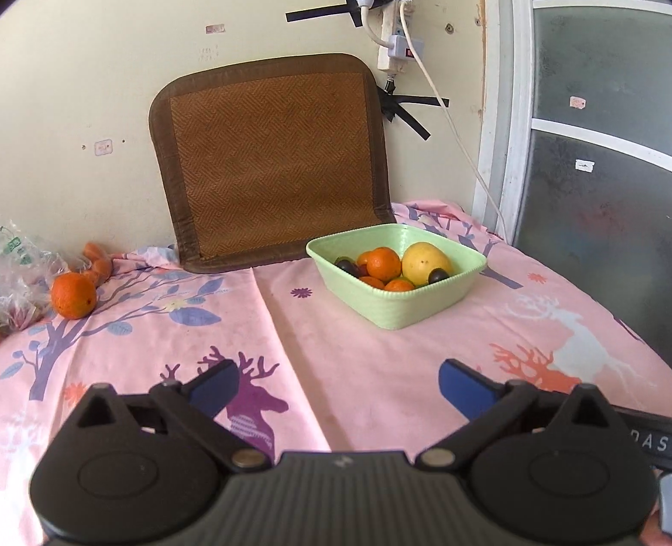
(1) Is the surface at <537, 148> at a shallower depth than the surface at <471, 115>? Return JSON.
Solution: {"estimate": true}
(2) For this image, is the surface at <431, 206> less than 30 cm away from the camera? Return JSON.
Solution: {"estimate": false}
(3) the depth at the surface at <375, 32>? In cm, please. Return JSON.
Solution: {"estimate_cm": 46.1}
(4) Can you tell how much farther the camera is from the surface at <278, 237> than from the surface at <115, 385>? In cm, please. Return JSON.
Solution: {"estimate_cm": 30.5}
